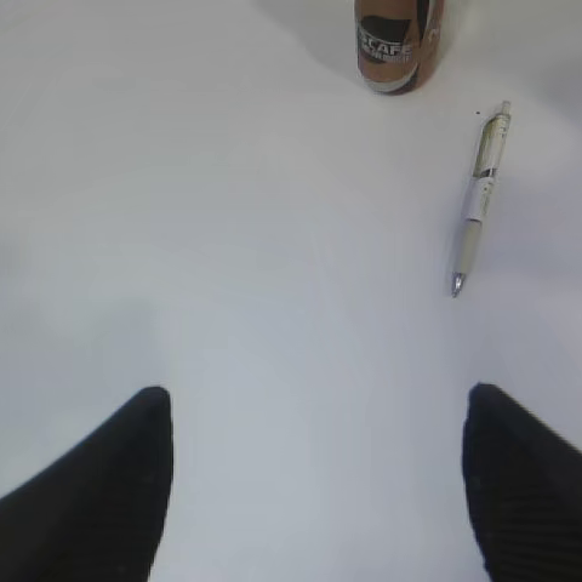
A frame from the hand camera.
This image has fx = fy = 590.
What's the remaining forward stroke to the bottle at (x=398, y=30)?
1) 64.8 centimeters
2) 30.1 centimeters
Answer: 2)
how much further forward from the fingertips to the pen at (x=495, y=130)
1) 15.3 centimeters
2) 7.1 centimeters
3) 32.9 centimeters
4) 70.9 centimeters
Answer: 3)
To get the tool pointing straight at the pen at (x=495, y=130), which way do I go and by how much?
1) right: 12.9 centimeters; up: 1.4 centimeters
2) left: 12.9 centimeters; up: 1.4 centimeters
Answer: 1)
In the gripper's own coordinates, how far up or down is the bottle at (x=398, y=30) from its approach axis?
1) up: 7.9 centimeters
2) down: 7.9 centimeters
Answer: 1)
